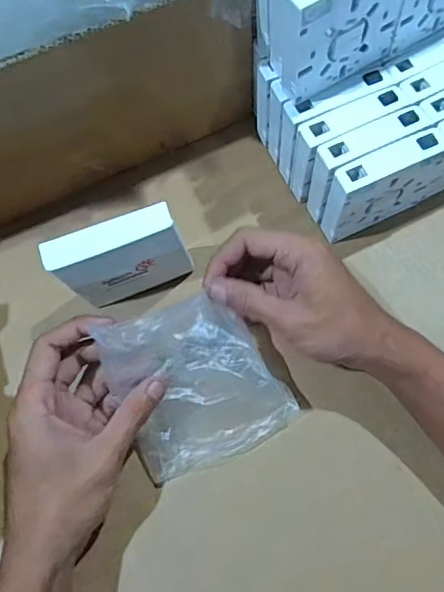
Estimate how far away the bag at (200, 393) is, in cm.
34.4
